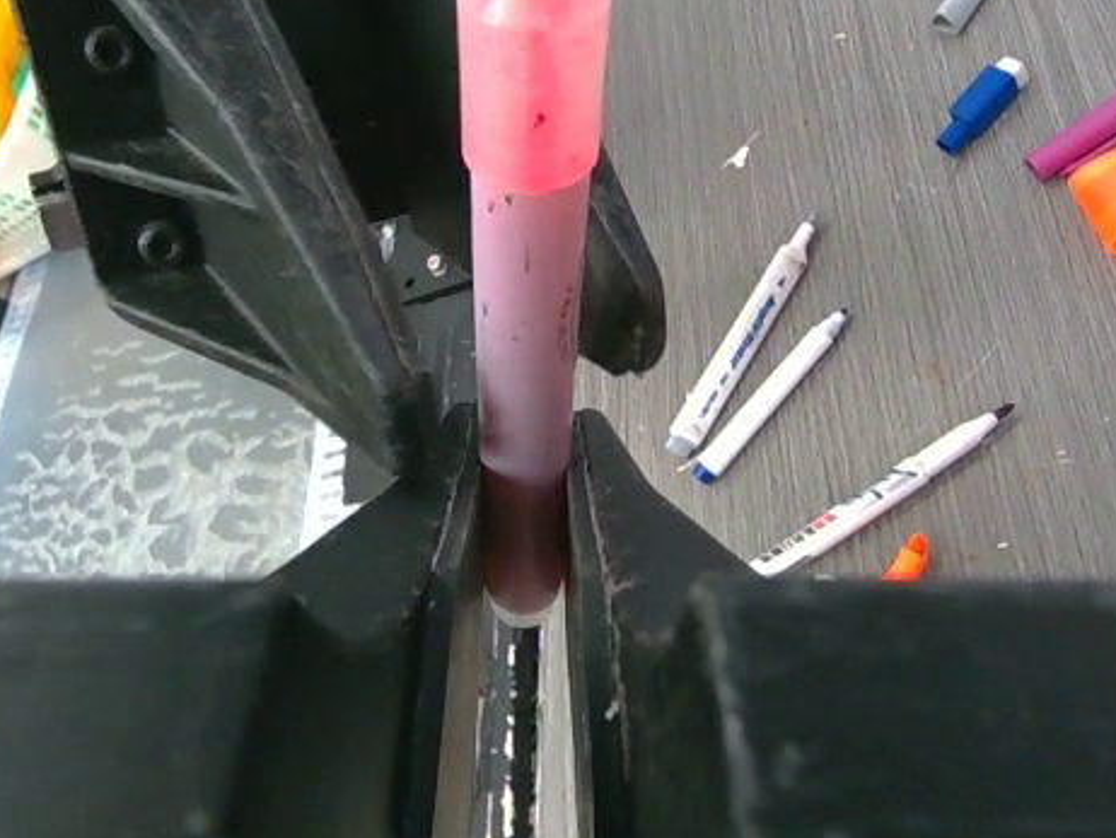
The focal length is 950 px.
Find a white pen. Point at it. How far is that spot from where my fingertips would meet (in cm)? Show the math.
Where the fingertips would meet: pixel (526, 426), depth ≈ 14.9 cm
White pen: pixel (694, 421), depth ≈ 36.5 cm
Forward = object depth - fingertip depth = 36.5 - 14.9 = 21.6 cm
Right of the fingertips ≈ 6.2 cm
Down from the fingertips ≈ 2.4 cm
Total distance = √(forward² + right² + down²) = √(21.6² + 6.2² + 2.4²) = 22.6 cm
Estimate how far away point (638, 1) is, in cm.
50.6
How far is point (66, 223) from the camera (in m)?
0.154
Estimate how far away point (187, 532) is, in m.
0.513
